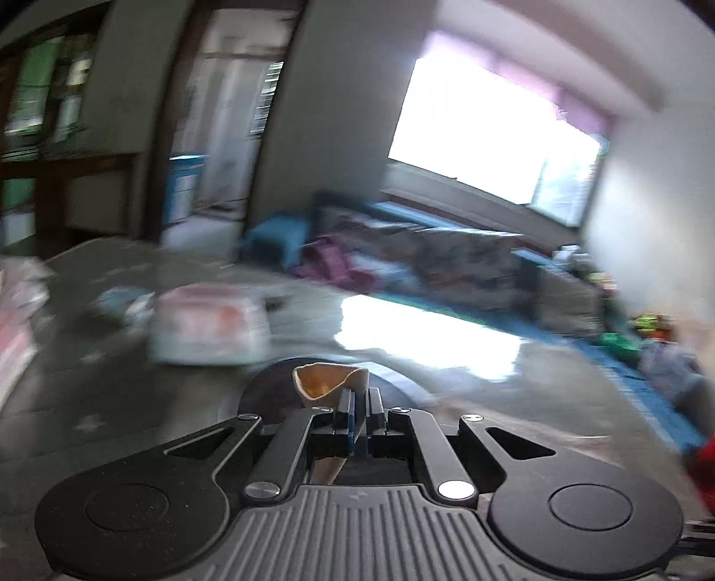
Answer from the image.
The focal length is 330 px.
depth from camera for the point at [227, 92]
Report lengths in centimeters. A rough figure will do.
313 cm
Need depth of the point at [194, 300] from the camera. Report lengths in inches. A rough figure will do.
13 in
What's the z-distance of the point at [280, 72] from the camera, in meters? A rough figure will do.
1.60 m
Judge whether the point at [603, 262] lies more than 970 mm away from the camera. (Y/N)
Y
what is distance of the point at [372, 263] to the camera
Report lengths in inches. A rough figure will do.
67 in
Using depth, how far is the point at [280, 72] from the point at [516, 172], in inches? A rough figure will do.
85 in
